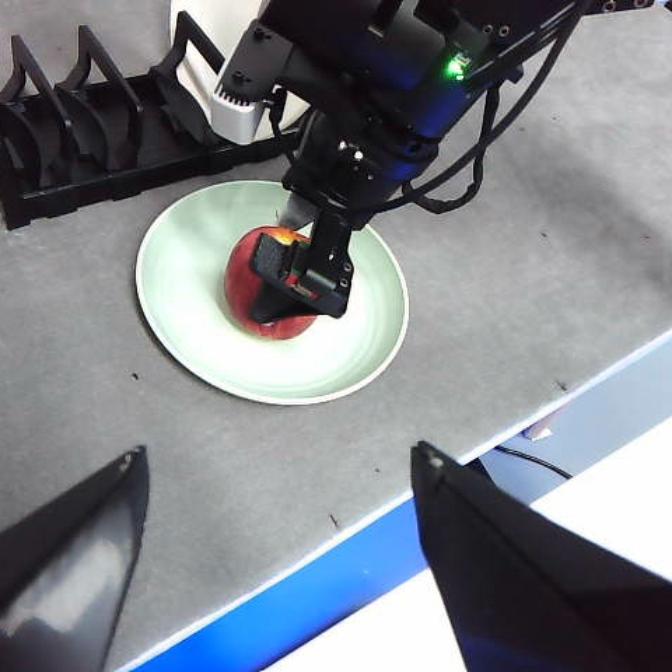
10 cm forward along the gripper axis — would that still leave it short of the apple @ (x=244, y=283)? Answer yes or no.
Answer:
yes
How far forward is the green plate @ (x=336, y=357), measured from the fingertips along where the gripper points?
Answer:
approximately 30.8 cm
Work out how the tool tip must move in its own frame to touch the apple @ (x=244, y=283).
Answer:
left: 2.4 cm, down: 4.1 cm, forward: 28.8 cm
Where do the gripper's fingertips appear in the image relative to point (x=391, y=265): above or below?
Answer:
below
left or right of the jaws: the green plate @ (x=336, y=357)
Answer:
right
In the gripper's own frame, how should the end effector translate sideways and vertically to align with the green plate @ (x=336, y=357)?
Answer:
right: 4.0 cm, down: 10.2 cm
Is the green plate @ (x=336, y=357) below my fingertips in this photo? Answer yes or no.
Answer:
no
